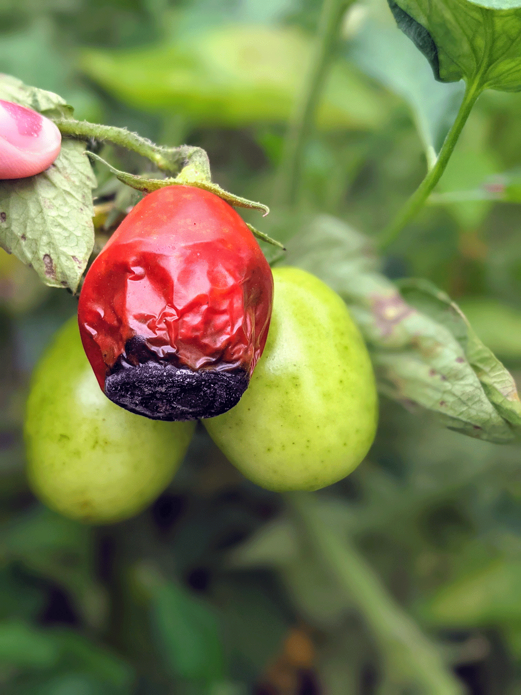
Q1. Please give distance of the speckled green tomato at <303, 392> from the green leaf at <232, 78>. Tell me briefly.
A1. 174 millimeters

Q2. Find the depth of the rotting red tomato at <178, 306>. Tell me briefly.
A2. The depth is 198 millimeters.

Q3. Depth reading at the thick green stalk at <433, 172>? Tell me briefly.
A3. Maybe 236 millimeters.

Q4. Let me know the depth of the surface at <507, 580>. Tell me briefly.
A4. I'd estimate 345 millimeters.

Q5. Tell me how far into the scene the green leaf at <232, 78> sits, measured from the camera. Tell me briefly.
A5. About 356 millimeters from the camera.

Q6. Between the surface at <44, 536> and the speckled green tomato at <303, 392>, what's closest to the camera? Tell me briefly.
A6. I'd say the speckled green tomato at <303, 392>.

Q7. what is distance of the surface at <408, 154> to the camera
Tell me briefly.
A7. The depth is 406 millimeters.

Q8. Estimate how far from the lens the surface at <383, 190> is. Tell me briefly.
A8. 414 millimeters or so.

